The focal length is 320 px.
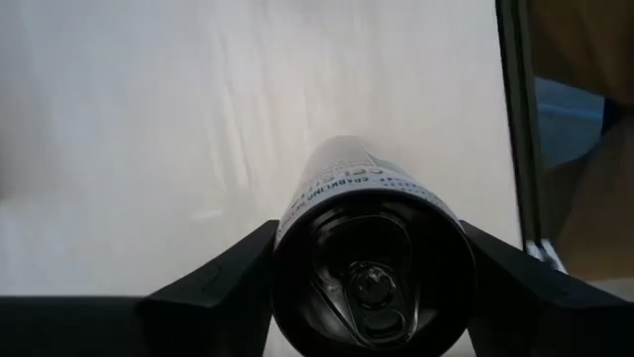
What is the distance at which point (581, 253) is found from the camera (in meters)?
0.281

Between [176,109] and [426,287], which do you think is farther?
[176,109]

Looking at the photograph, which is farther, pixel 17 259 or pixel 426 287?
pixel 17 259

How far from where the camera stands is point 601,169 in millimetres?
272

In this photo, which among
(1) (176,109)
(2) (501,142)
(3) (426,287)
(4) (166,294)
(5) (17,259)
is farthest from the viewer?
(5) (17,259)

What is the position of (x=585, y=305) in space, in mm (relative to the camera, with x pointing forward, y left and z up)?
(55, -46, -22)

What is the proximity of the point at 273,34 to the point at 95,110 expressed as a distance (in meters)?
0.188

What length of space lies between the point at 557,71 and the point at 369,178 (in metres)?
0.274

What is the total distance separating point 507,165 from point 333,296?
0.256m

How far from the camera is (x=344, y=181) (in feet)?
0.283

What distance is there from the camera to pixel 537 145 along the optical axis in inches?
10.75

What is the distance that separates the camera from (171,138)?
304mm

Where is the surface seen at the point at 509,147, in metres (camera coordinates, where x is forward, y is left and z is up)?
(0.277, -0.165, 0.030)

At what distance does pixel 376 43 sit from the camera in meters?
0.277

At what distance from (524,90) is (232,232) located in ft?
0.951

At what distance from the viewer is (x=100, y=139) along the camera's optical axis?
12.22 inches

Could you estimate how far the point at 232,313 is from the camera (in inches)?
2.75

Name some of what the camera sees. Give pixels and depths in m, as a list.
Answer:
- black frame rail [517,118]: 0.272 m
- white can [369,247]: 0.083 m
